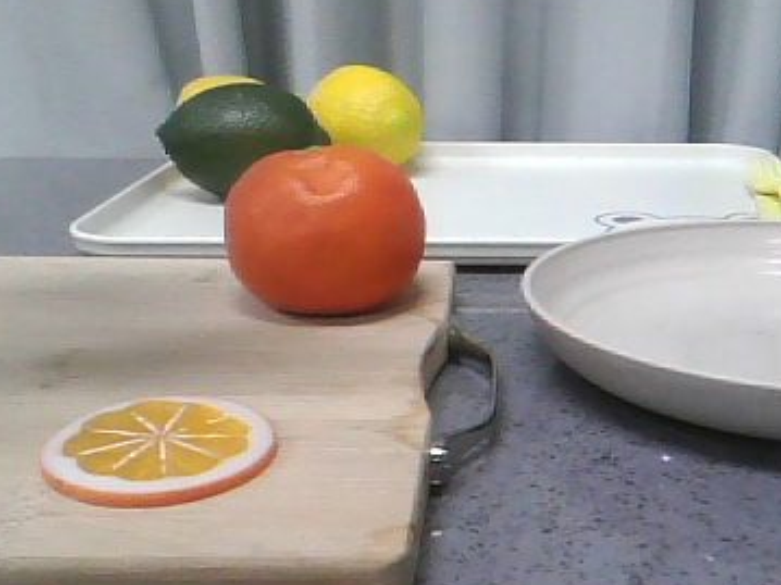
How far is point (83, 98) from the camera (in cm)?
73.9
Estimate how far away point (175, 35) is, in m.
0.794
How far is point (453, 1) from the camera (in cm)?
71.7
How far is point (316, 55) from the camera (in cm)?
74.5
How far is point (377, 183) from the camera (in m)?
0.362
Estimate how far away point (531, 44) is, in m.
0.805
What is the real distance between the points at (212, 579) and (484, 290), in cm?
28.5
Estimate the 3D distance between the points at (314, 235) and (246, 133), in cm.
25.4
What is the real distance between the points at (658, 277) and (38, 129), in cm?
51.4
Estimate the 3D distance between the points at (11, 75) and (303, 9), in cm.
20.8
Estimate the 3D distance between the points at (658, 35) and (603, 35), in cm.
3.8
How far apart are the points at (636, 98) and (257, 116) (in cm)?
28.5
